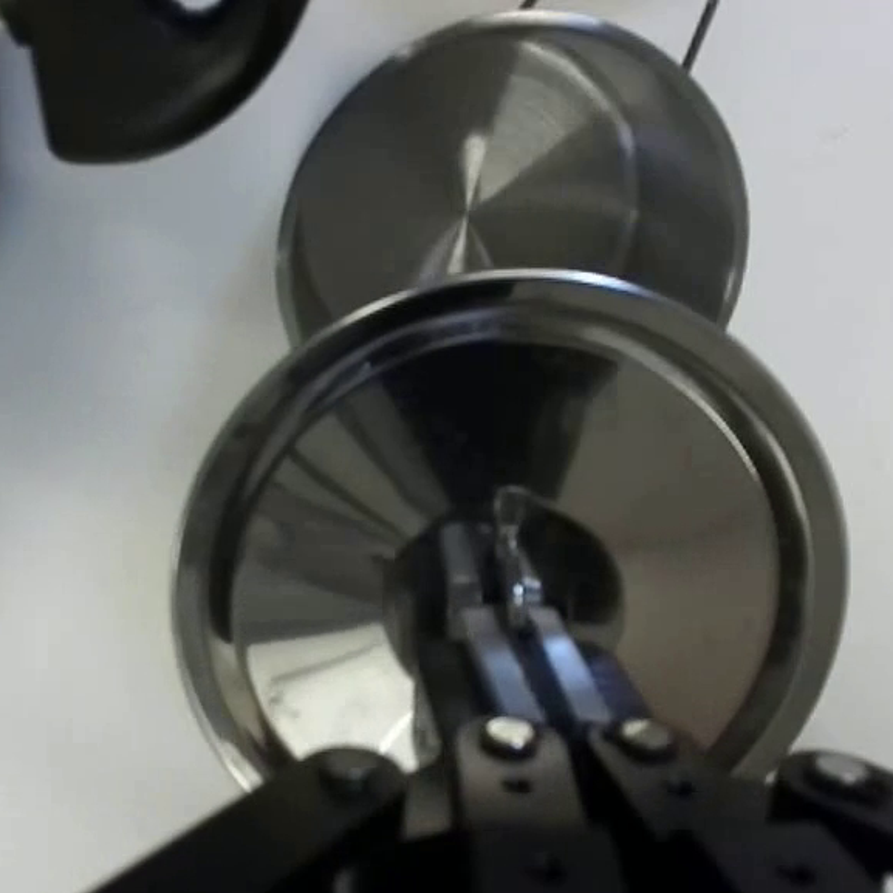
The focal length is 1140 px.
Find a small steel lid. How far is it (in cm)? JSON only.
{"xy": [539, 389], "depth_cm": 16.6}
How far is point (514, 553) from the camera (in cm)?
17.0
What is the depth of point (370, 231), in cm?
23.5
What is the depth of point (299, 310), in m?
0.242
